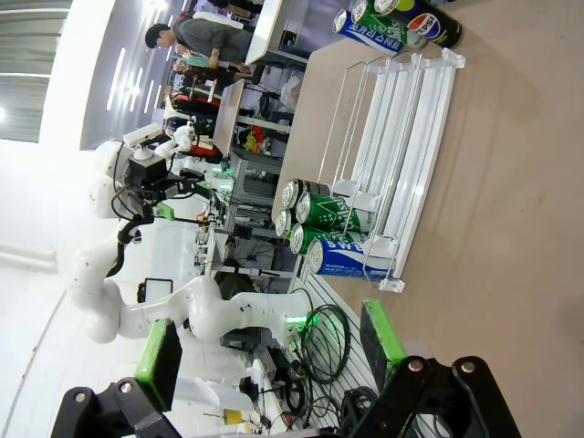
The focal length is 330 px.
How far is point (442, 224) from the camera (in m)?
0.439
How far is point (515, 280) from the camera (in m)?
0.315
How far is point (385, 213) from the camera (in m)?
0.554
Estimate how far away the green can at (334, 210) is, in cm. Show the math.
Physical size ~ 5.5 cm
Edges: (332, 229), (337, 197)
Size in pixels = sqrt((337 - 332)**2 + (229 - 197)**2) = 32 px
Depth = focal length * physical size / size in pixels = 330 * 5.5 / 32 = 56.7 cm
